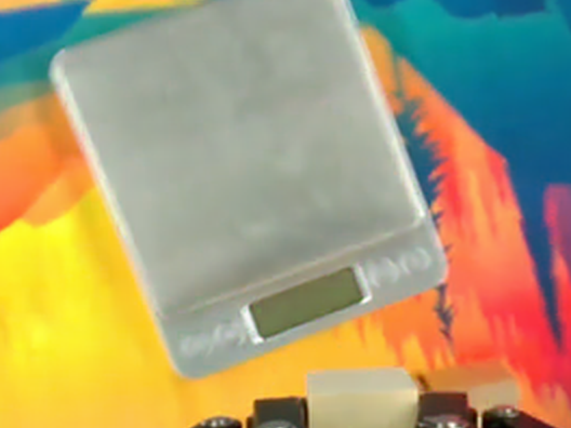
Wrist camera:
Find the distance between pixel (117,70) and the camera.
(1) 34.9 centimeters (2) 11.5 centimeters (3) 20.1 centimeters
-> 1
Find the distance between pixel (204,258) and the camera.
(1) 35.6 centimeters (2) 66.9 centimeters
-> 1
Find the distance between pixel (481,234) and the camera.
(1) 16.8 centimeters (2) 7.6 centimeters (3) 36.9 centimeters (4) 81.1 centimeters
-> 3
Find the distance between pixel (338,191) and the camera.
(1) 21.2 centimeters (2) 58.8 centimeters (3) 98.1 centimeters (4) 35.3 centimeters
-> 4
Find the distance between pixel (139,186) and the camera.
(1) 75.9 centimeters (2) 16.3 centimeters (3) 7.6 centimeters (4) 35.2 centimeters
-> 4
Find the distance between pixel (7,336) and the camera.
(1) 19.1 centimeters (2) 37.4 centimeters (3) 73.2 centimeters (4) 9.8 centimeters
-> 2
